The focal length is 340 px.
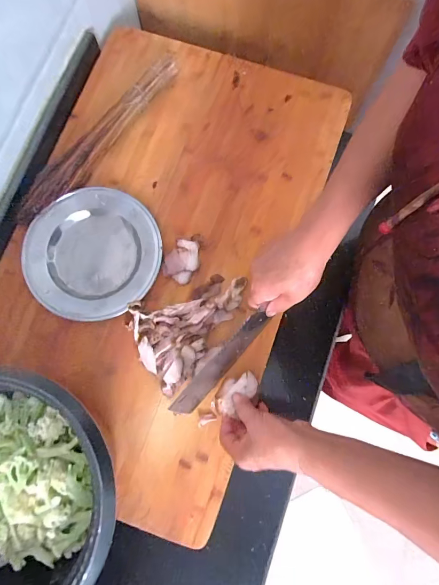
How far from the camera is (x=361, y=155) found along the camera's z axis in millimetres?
338

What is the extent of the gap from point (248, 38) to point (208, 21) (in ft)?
0.316

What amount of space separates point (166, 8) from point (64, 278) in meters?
0.617

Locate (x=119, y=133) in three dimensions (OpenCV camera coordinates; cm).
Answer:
(-16.8, -26.7, 56.9)

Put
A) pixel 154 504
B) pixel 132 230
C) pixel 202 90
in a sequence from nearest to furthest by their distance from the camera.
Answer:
1. pixel 154 504
2. pixel 132 230
3. pixel 202 90

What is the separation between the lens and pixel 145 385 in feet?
1.680

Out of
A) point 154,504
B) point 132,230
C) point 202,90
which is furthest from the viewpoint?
point 202,90

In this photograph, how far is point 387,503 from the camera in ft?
1.007

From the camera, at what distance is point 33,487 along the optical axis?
0.381 meters

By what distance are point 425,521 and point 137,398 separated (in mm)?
371

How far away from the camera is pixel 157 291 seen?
521mm

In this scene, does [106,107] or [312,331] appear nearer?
[312,331]

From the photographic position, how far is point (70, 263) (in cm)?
54.4

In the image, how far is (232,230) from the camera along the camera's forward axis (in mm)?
545

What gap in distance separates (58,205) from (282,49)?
52.7cm

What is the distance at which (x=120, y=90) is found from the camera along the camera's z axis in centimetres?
60.5

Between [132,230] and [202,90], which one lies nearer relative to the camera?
[132,230]

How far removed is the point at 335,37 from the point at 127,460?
0.803m

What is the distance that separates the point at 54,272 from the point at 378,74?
2.350ft

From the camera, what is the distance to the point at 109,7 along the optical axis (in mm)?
693

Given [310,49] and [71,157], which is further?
[310,49]

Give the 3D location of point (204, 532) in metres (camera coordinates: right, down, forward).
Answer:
(-0.020, 0.334, 0.472)

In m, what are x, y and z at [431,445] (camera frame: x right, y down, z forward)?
(0.304, 0.219, 0.486)
